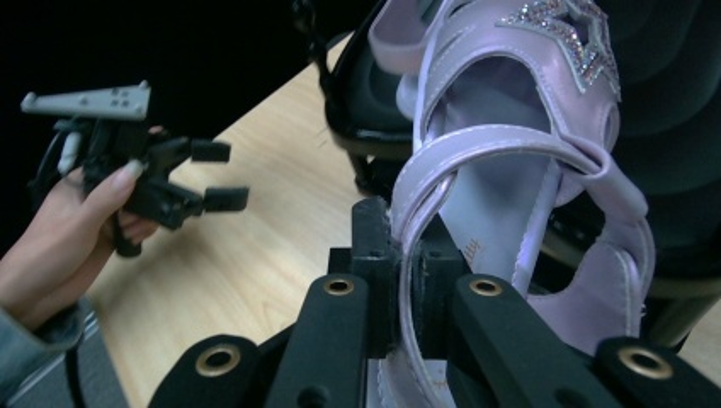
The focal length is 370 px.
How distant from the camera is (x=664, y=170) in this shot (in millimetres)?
166

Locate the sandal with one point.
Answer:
[510,153]

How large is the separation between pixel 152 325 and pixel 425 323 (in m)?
0.338

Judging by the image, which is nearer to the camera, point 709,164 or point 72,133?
point 709,164

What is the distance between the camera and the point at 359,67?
304 millimetres

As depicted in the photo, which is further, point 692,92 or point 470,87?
point 692,92

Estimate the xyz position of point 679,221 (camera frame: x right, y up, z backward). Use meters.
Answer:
(0.136, -0.008, -0.156)

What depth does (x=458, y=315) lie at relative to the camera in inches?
2.74

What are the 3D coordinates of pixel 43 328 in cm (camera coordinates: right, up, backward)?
(-27.6, -11.0, -32.1)

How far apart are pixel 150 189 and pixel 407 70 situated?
22.7 cm

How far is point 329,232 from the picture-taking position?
0.347m

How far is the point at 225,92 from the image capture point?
3.987 ft

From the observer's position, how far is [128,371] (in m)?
0.311

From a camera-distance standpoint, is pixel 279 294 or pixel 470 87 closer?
pixel 470 87

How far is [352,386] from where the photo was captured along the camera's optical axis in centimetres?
4.9

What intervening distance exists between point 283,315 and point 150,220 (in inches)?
5.32

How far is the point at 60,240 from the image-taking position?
28.6 centimetres

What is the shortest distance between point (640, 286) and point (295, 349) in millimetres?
102
